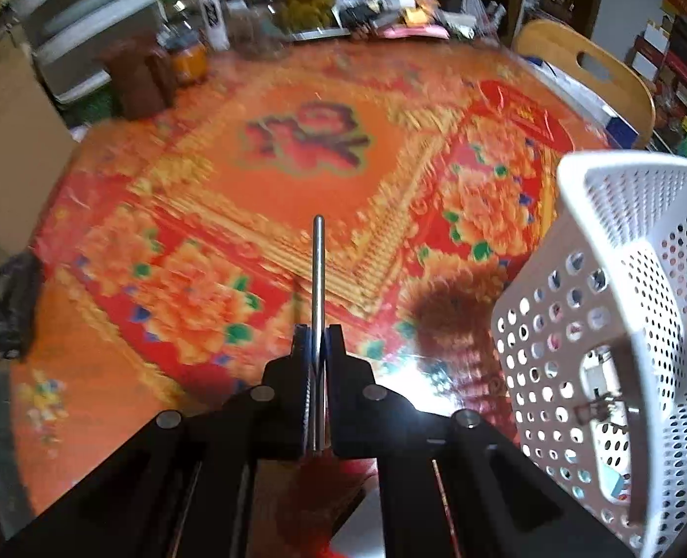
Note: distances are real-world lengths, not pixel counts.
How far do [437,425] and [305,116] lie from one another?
12.44 inches

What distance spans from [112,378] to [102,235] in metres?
0.146

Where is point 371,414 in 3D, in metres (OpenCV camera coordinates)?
(0.007, 0.033, 0.069)

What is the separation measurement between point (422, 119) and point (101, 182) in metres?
0.380

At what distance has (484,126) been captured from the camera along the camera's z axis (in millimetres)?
292

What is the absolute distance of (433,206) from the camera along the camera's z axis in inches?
9.41

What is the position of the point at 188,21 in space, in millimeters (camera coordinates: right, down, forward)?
(-233, -400, 296)

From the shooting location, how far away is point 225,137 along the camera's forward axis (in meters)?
0.280

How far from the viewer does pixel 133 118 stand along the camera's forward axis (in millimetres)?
306

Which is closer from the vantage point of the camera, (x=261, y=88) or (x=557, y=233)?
(x=557, y=233)

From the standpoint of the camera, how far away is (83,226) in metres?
0.231

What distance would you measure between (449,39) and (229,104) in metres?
0.444

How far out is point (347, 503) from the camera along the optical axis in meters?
0.147

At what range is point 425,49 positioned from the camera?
1.283 ft

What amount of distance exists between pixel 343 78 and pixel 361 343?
332 millimetres

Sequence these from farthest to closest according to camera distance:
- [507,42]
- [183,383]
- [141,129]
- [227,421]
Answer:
[507,42], [141,129], [183,383], [227,421]

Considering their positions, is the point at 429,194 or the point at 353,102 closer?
the point at 429,194

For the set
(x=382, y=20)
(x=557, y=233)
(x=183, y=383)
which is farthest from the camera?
(x=382, y=20)

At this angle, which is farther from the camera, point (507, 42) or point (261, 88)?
point (507, 42)

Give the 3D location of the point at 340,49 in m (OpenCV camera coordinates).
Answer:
(0.004, -0.362, 0.380)

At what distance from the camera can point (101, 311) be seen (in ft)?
0.633

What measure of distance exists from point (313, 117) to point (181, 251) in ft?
0.647

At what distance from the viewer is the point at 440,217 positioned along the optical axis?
0.770ft
